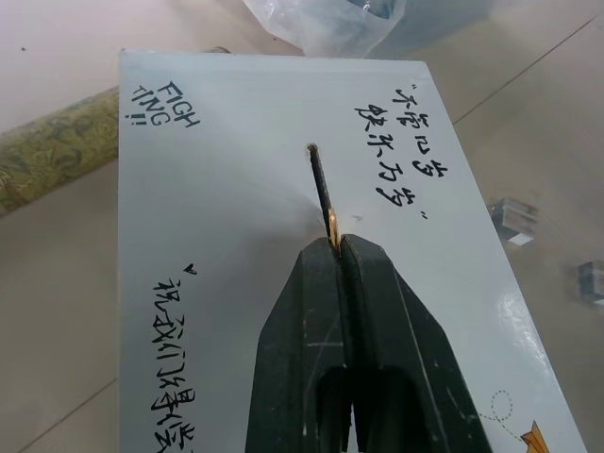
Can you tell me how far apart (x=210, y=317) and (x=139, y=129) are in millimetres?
70

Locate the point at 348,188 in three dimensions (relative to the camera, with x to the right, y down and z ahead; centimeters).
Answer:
(1.6, -1.4, 13.0)

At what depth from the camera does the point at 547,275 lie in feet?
0.998

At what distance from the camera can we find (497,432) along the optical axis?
10.5 cm

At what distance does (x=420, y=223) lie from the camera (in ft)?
0.430

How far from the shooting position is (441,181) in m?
0.142

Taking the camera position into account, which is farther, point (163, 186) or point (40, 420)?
point (40, 420)

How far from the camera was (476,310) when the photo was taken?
121mm

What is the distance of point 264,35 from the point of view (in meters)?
0.374

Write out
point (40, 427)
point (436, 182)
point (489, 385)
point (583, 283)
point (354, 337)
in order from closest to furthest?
point (354, 337) < point (489, 385) < point (436, 182) < point (40, 427) < point (583, 283)

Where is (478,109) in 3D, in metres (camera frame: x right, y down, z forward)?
(0.184, -0.123, 0.385)

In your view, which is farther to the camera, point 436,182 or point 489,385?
point 436,182

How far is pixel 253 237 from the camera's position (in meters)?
0.113

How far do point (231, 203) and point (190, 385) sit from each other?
53 millimetres

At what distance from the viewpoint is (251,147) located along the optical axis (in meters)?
0.128

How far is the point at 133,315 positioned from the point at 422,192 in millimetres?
104

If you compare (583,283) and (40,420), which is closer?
(40,420)

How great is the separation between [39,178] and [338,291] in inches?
10.21

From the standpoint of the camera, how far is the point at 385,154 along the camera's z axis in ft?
0.465

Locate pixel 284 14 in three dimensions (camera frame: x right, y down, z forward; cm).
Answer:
(-1.6, -19.7, 34.0)

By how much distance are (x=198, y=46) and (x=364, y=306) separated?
355mm

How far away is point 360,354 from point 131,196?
0.280 feet

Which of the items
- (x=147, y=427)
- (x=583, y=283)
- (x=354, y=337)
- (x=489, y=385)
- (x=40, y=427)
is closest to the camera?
(x=354, y=337)
